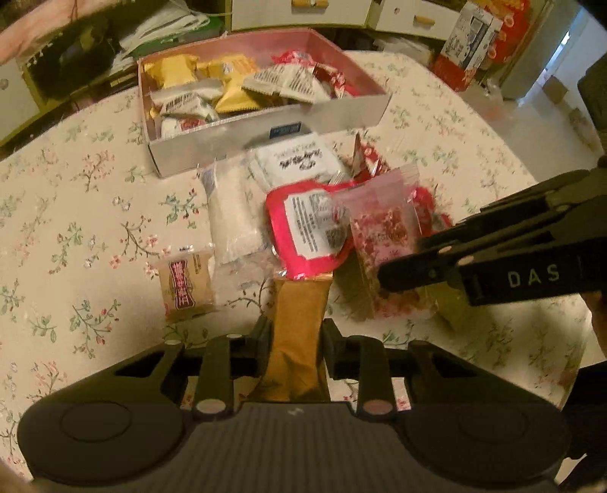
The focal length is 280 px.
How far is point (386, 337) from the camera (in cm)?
20.4
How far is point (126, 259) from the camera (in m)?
0.200
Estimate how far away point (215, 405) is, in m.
0.060
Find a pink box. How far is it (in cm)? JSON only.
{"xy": [194, 148], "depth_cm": 22.5}
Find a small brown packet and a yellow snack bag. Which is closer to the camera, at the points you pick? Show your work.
Small brown packet: at (188, 297), depth ≈ 18.0 cm
Yellow snack bag: at (171, 71), depth ≈ 24.7 cm
Comparison: 18.0 < 24.7
Closer: small brown packet
